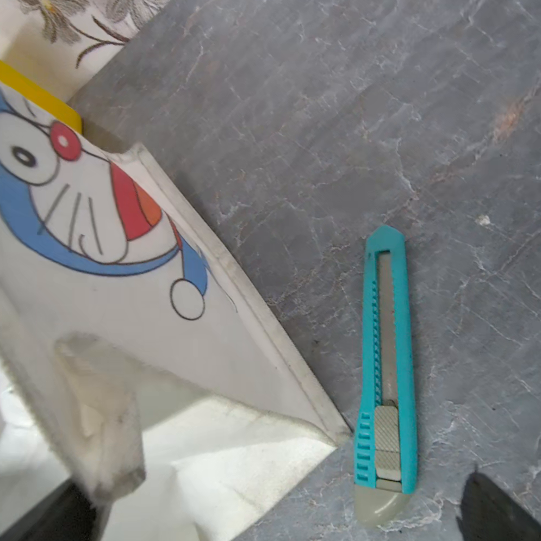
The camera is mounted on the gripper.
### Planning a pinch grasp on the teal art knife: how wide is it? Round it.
Around 3 cm, I'd say.

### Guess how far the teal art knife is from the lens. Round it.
20 cm, roughly.

